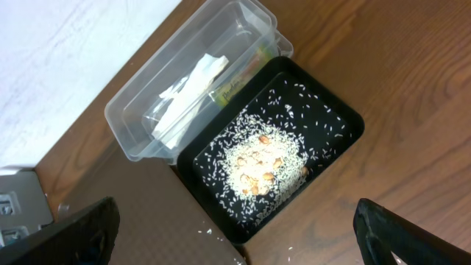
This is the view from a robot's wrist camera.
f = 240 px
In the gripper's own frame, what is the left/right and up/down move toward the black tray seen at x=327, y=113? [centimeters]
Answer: Right: 15.1 cm, down: 6.3 cm
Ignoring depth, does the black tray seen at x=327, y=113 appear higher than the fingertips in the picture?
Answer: Yes
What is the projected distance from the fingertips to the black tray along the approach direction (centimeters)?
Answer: 29.3 cm
